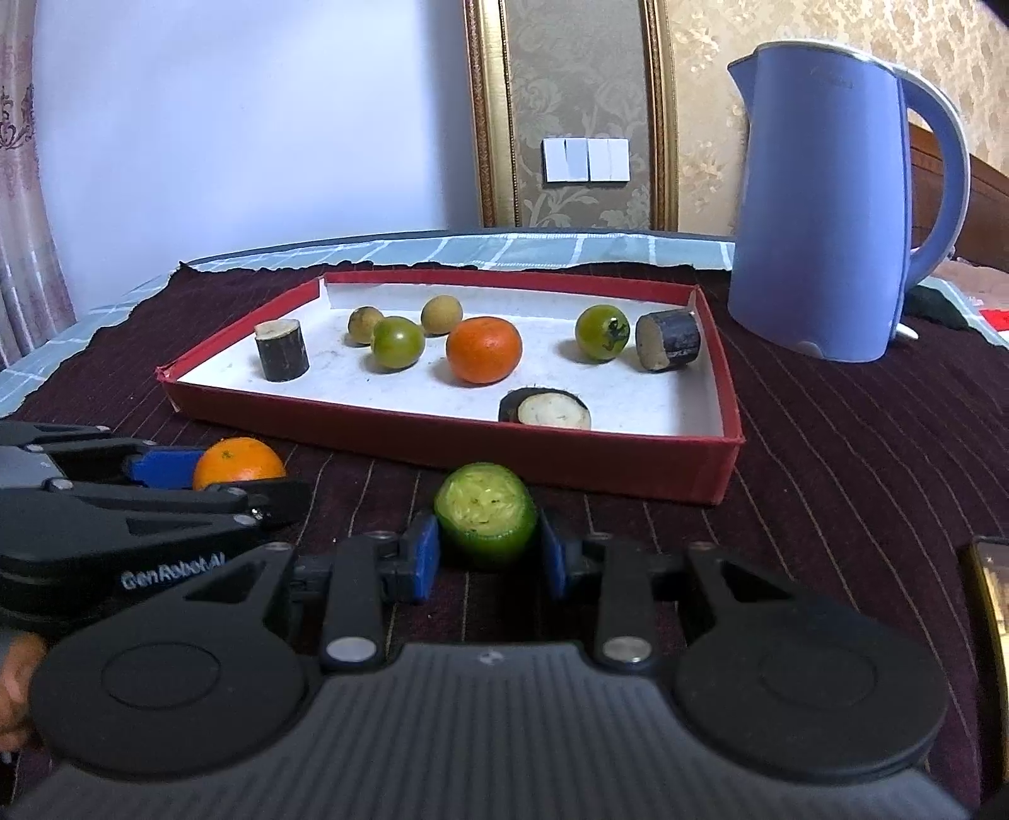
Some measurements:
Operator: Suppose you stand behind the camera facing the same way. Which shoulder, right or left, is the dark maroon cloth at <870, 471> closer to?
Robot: right
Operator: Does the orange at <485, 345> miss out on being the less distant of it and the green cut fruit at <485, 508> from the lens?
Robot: yes
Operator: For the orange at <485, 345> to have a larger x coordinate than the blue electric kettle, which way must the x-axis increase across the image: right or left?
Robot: left
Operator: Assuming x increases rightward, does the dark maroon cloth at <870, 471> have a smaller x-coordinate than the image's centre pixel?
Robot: no
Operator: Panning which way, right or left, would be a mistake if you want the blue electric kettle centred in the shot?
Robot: left
